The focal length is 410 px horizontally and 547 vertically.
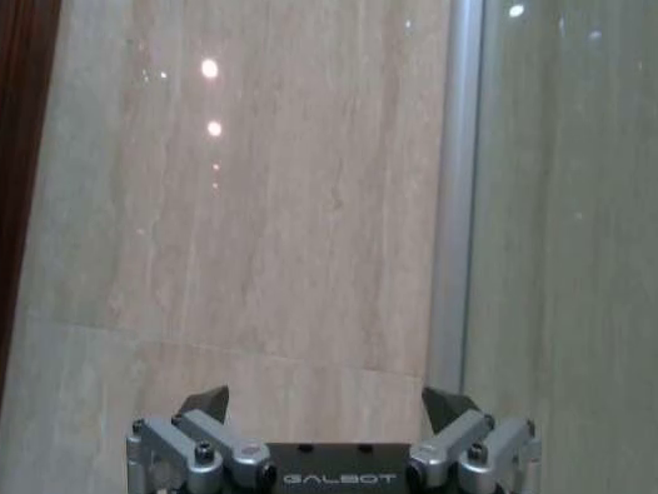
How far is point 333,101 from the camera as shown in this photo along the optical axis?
21.38 inches

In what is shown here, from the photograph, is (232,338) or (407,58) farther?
(407,58)

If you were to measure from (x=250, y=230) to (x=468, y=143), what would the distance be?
0.981ft

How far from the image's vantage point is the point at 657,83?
68.8cm

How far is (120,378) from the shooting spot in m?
0.442

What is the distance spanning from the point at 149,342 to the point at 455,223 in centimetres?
39.5

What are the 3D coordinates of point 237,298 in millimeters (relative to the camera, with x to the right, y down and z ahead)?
(-113, 47, 486)

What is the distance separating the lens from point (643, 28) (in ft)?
2.289

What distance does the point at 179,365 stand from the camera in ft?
1.510

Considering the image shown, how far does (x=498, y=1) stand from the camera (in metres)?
0.571

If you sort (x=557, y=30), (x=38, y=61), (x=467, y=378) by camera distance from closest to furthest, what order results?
(x=38, y=61) < (x=467, y=378) < (x=557, y=30)

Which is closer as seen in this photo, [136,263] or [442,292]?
[136,263]

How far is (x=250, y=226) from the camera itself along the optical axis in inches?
19.62

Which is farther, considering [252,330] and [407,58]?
[407,58]

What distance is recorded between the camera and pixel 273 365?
0.490m

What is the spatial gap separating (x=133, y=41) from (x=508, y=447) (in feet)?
1.677

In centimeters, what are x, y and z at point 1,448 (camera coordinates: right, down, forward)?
(-35.1, 16.2, 40.2)

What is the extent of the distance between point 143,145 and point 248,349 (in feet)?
0.732

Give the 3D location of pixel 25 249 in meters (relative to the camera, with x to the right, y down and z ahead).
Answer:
(-0.339, 0.002, 0.427)

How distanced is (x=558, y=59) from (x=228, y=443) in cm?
68.8

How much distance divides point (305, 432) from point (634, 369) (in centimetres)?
51.2

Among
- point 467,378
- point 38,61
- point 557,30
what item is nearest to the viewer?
point 38,61

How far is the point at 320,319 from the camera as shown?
0.512 m
